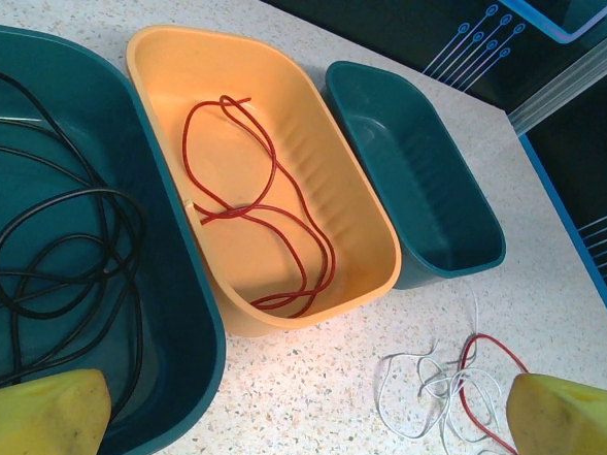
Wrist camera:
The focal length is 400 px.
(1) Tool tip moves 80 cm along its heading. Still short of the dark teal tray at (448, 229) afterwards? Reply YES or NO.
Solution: NO
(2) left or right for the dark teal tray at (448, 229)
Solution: right
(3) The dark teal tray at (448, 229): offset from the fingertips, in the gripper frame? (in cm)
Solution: 16.1 cm to the right; 11.7 cm down; 35.2 cm forward
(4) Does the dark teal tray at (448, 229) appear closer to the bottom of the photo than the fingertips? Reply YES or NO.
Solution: NO
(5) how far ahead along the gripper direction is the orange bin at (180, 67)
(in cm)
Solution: 29.0 cm
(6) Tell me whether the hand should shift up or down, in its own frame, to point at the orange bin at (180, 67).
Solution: up
